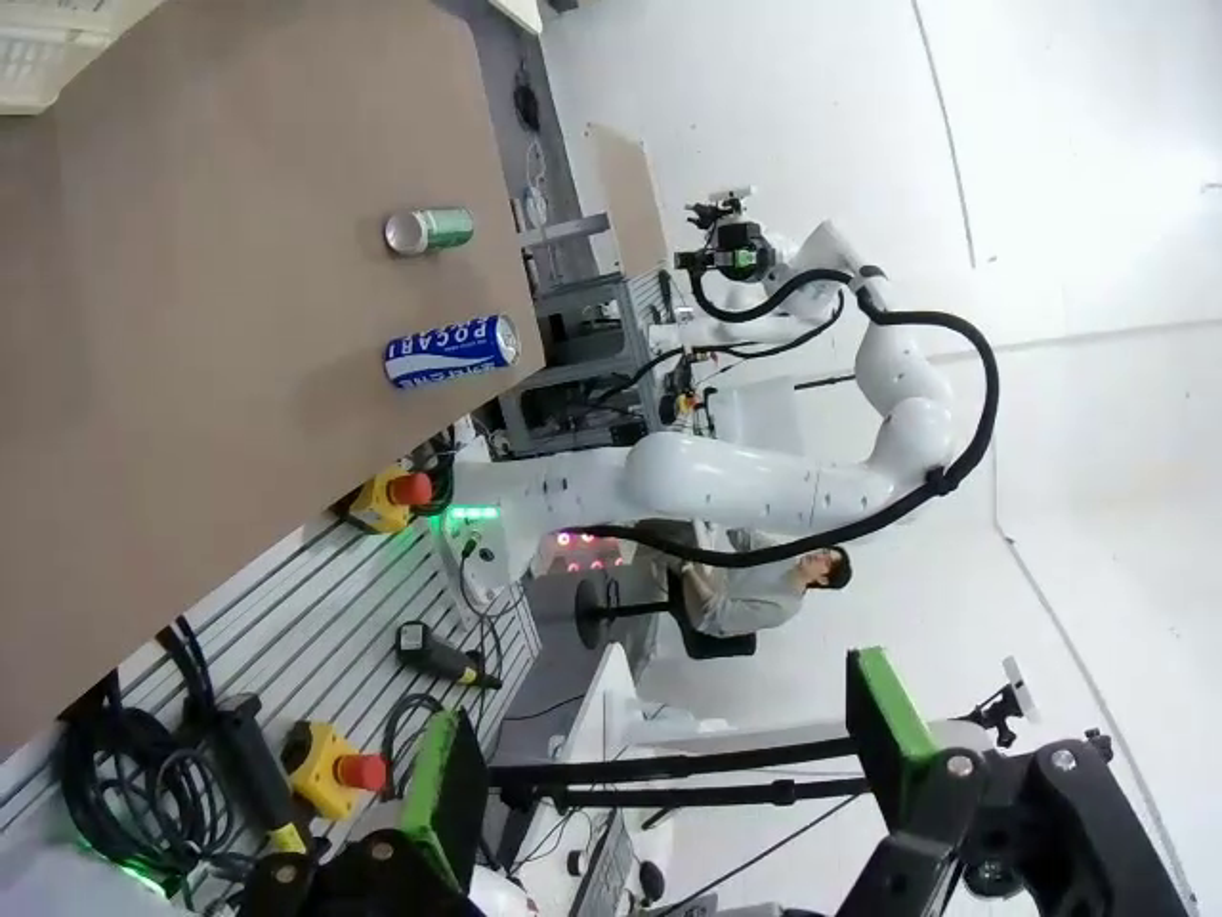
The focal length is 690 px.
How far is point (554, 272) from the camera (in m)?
3.790
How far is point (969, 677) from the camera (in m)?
2.933
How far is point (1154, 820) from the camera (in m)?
1.672
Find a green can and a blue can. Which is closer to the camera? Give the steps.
Green can: at (440, 228), depth ≈ 71.8 cm
Blue can: at (482, 344), depth ≈ 64.4 cm
Depths: 64.4 < 71.8
Closer: blue can
